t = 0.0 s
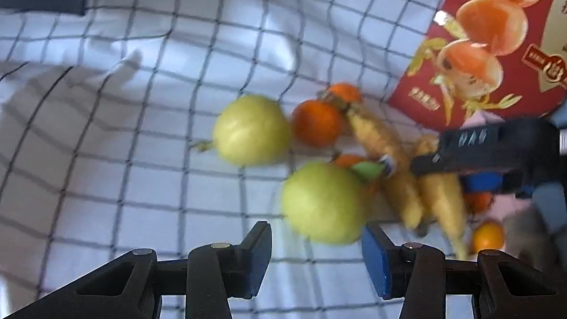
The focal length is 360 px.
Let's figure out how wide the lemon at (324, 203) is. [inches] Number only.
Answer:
2.4
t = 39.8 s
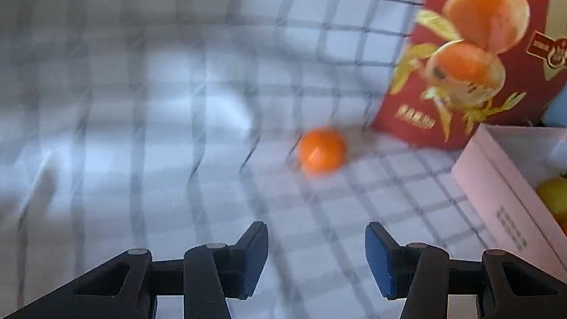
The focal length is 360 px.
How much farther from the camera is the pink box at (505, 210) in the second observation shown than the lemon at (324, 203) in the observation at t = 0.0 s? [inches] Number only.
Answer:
2.4
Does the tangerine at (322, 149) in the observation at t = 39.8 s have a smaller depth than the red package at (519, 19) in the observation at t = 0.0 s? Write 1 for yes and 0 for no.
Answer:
1
